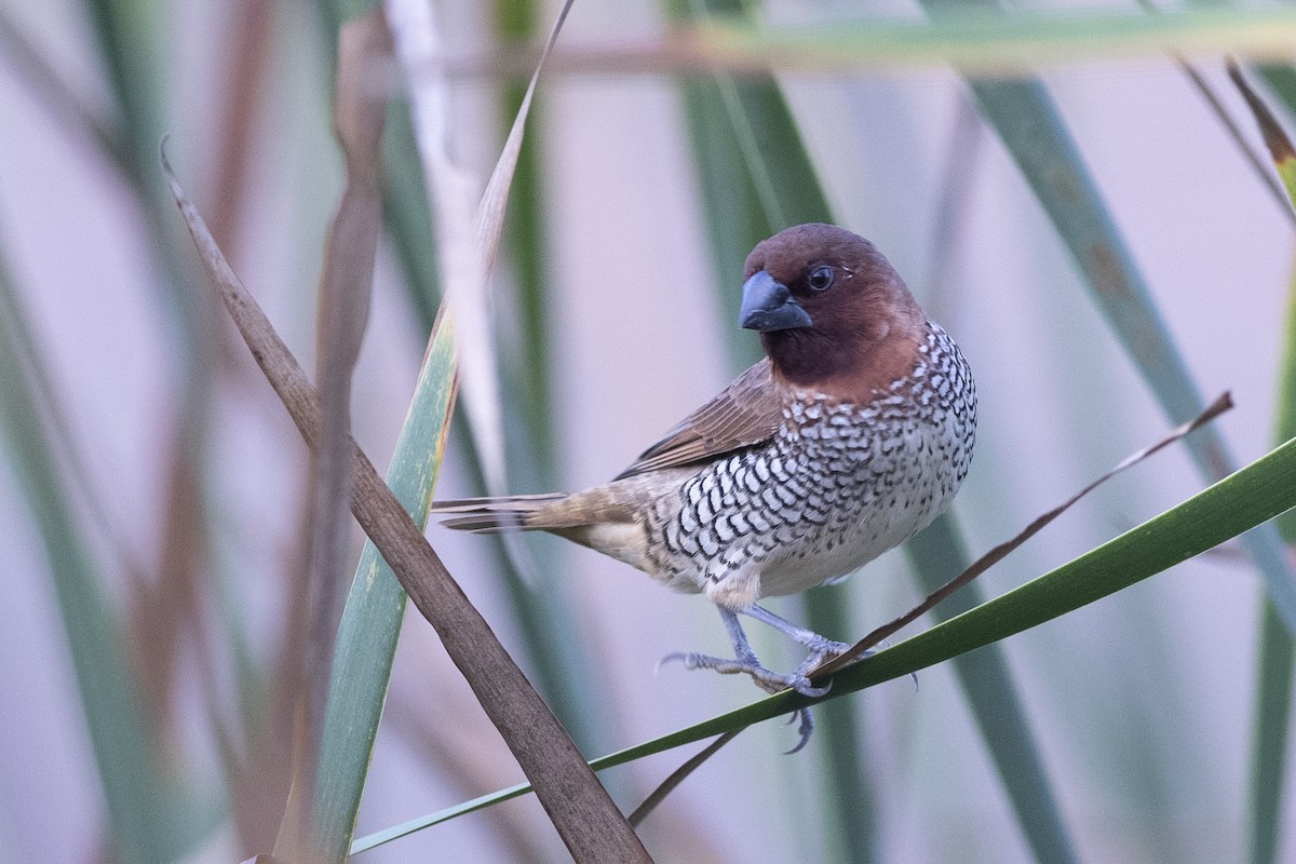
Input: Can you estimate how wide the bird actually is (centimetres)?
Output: 4.7cm
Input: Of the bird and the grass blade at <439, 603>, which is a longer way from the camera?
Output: the bird
